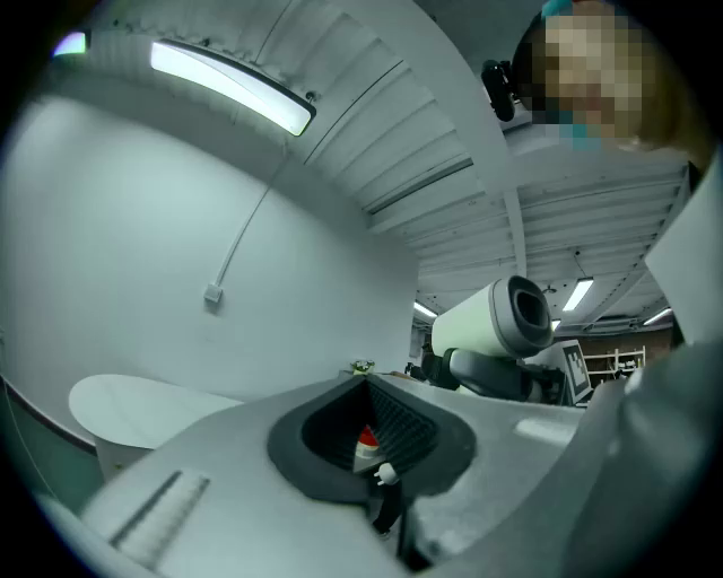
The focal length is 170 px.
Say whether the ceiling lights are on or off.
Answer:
They are on.
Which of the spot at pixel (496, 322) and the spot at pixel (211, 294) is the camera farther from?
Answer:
the spot at pixel (211, 294)
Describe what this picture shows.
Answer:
A fisheye view of an indoor room looks past a pale grey surface with a dark, textured opening towards a white cylindrical device, a plain wall and a lit ceiling, with a person leaning in at the upper right.
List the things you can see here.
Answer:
A person with a blurred face, ceiling lights, a white wall with a small box and cable, a white and grey cylindrical device, a dark textured opening with something red and white in it, a rounded white panel, a small plant and shelving.
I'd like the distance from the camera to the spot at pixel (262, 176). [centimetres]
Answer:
98.6 cm
